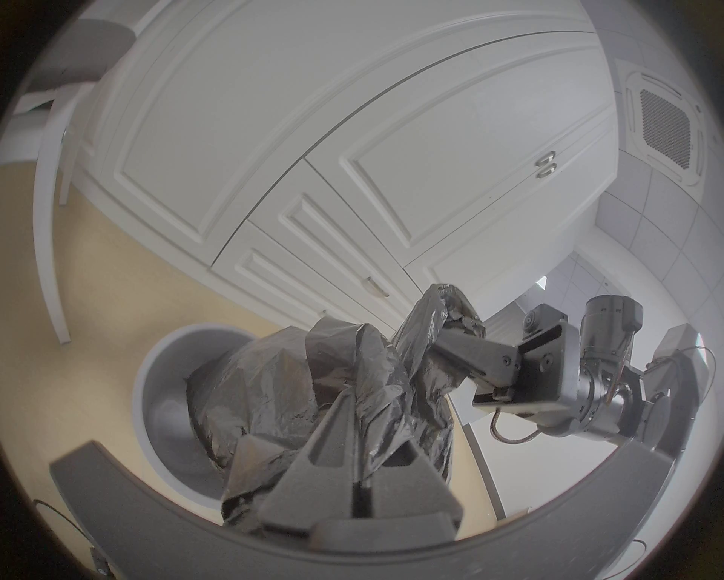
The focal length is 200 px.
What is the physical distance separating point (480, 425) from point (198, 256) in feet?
7.953

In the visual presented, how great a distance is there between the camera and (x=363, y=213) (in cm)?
44.0

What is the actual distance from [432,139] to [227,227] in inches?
19.74

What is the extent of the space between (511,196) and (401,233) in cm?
38.4

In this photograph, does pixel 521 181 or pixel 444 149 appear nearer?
pixel 444 149

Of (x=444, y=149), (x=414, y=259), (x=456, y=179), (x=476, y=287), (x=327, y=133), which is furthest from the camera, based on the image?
(x=476, y=287)

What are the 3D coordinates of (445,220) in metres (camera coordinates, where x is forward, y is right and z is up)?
(0.497, 0.234, 0.191)

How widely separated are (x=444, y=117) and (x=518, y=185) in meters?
0.336

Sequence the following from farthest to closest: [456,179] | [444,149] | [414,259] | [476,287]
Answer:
[476,287] > [414,259] > [456,179] > [444,149]

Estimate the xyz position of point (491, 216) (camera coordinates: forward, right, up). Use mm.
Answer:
(513, 406, 229)

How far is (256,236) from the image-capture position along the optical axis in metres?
0.418

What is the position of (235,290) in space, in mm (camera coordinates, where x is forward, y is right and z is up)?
(506, -362, -2)

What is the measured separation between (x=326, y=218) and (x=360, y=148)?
0.170m

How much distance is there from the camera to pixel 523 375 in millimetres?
101

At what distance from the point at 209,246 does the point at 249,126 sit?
28.8 centimetres

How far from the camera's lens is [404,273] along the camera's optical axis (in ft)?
1.965

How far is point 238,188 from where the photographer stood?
337 mm

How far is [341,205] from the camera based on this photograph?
41.6 centimetres

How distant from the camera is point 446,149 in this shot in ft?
1.198

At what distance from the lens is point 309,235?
17.66 inches

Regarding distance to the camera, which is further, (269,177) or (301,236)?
(301,236)

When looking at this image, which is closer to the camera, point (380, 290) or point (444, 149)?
point (444, 149)

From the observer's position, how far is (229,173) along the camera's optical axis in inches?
12.19
